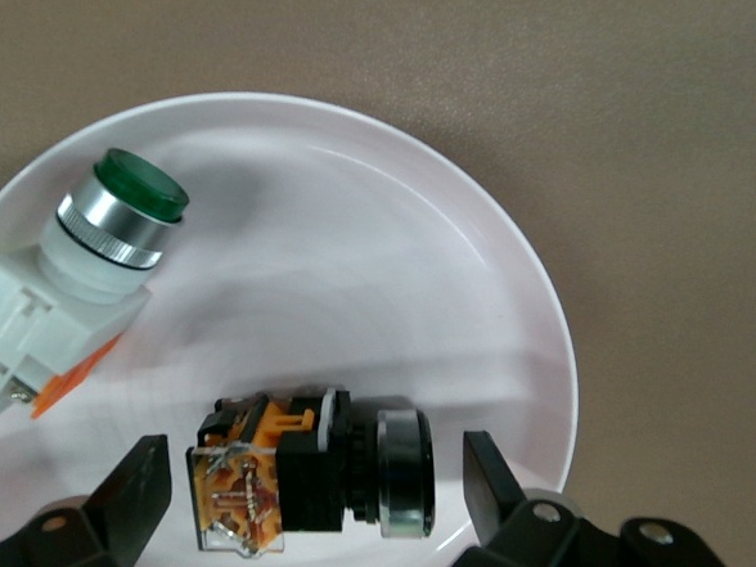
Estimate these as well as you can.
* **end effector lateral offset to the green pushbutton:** Left: 4.2 cm
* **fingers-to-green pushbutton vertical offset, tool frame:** Up: 8.5 cm
